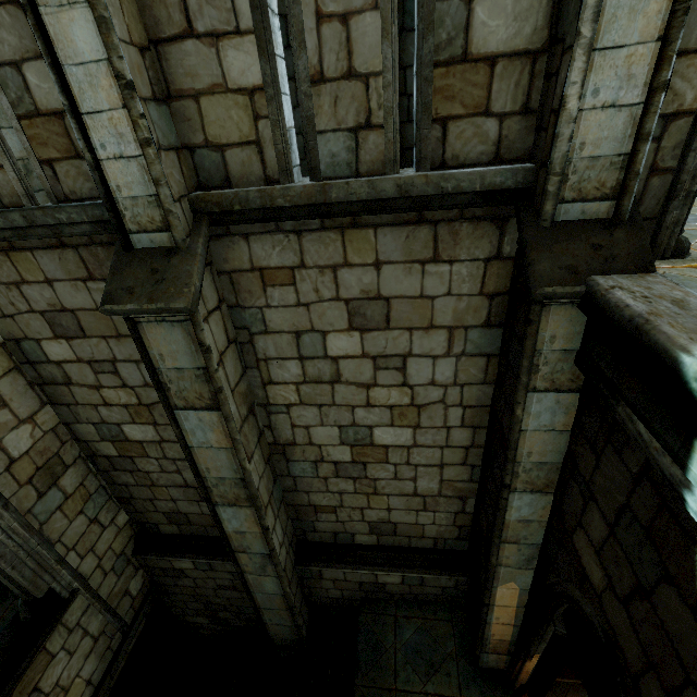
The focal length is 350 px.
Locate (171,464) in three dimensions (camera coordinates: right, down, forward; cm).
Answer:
(-283, 186, 557)

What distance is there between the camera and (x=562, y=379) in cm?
314

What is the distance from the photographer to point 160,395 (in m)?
3.79

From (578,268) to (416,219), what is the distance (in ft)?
4.56

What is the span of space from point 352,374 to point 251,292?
1.51 meters

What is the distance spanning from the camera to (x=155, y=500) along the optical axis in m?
6.19

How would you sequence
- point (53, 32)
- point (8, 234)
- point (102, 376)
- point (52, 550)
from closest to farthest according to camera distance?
point (53, 32) < point (8, 234) < point (102, 376) < point (52, 550)

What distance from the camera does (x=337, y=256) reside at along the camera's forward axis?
138 inches

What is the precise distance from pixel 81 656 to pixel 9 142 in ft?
24.0

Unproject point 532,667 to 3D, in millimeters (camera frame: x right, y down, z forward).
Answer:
(2573, 4467, 4887)

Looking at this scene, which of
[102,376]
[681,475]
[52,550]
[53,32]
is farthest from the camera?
[52,550]

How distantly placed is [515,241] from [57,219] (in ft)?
14.6

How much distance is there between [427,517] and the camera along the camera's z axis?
563 centimetres

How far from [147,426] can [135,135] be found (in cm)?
392

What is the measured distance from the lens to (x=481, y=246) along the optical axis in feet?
10.8

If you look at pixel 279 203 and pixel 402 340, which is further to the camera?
pixel 402 340

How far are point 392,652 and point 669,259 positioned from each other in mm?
6820

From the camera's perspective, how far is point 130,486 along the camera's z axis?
6043 mm

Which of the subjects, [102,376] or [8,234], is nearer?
[8,234]

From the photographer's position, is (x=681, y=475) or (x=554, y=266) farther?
(x=554, y=266)

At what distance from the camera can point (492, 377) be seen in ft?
13.3

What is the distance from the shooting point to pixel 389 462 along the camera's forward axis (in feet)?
16.5

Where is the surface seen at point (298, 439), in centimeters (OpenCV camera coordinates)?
(-71, 129, 496)
